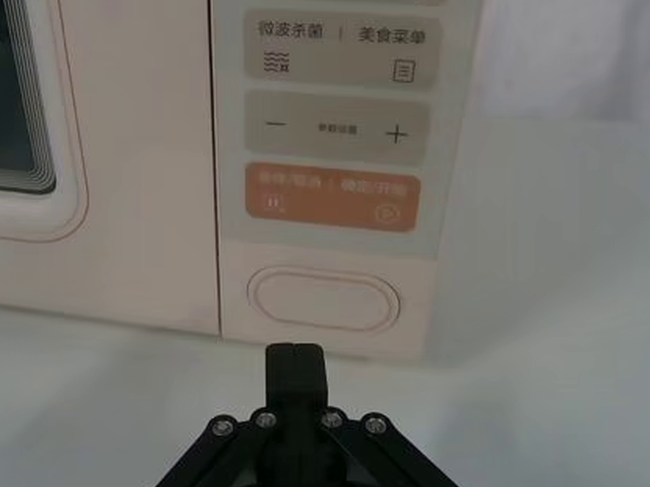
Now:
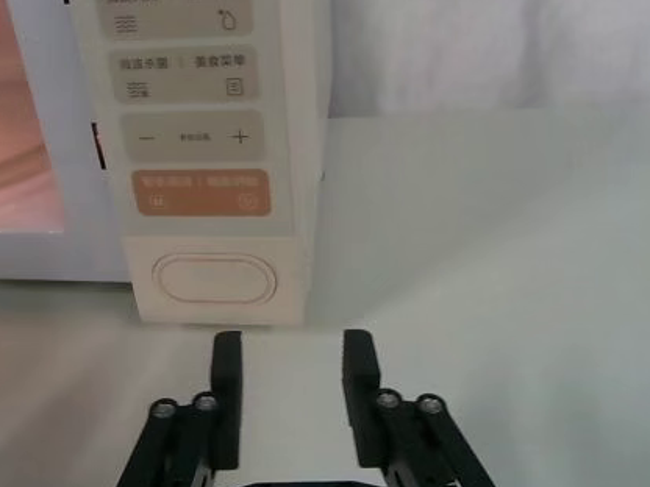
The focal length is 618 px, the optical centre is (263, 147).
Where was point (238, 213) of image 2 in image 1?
[372, 225]
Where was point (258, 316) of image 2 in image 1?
[365, 346]
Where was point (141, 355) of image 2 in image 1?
[219, 377]
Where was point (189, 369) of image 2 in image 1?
hidden
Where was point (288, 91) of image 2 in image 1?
[471, 83]
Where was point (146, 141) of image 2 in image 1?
[273, 127]
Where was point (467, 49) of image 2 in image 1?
[556, 49]
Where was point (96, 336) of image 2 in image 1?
[163, 347]
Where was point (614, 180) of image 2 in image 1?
out of view
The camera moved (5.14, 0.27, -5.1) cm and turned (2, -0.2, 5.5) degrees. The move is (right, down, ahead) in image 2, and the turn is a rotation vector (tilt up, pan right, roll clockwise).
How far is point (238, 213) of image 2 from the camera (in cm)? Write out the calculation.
In image 1: (372, 225)
Lens distortion: small
With the camera's turn undone = (372, 225) rotated by (-2, 0.2, -5.5) degrees = (383, 236)
Shift in x = 383 - 238 = 145 px
Pixels from centre = 383 - 263 = 120 px
Depth = (focal length * move right - pixels from centre * move ahead) / shift = (618 * 5.14 - 120 * (-5.1)) / 145 = (3176.52 - (-612)) / 145 = 3788.52 / 145 = 26.1 cm
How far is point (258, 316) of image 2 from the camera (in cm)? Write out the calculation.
In image 1: (365, 346)
Lens distortion: small
With the camera's turn undone = (365, 346) rotated by (-2, 0.2, -5.5) degrees = (388, 359)
Shift in x = 388 - 258 = 130 px
Pixels from centre = 388 - 263 = 125 px
Depth = (focal length * move right - pixels from centre * move ahead) / shift = (618 * 5.14 - 125 * (-5.1)) / 130 = (3176.52 - (-637.5)) / 130 = 3814.02 / 130 = 29.3 cm
